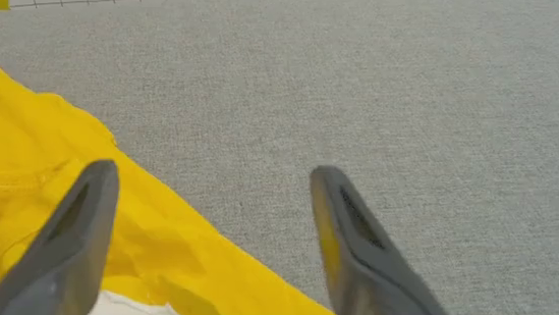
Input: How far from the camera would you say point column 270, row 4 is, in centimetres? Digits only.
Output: 41.2
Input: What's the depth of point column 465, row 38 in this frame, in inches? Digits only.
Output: 14.9
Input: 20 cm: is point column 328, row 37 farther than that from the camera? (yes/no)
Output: yes
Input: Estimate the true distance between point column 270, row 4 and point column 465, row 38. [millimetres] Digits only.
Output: 148
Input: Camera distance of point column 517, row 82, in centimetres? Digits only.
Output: 34.2
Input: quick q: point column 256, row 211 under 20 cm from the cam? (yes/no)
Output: no
